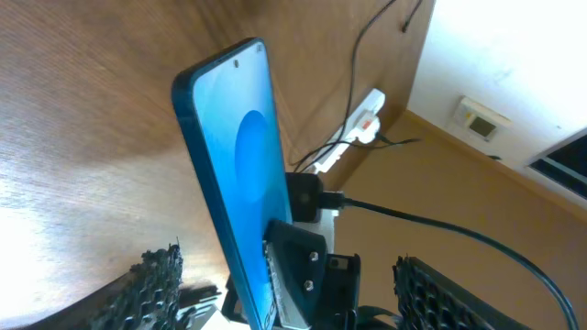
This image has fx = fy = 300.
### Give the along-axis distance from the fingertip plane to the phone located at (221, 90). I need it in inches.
1.6 in

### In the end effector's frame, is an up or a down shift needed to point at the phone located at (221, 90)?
Up

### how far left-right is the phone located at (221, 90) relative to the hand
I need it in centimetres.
Left 2.6 cm

